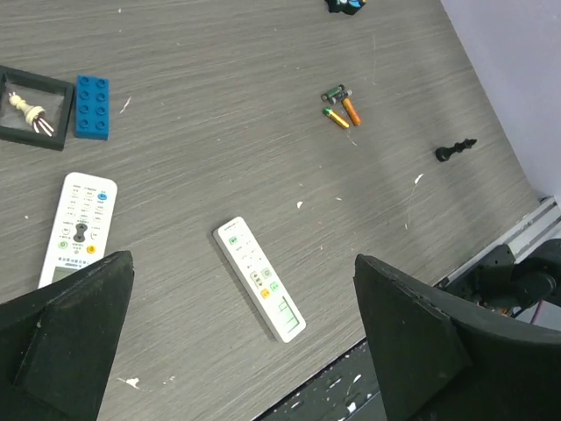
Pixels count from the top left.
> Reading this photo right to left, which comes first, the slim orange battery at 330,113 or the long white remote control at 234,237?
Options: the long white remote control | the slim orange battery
the slim orange battery
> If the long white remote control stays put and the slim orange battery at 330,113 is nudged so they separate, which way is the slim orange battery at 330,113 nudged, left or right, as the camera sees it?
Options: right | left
right
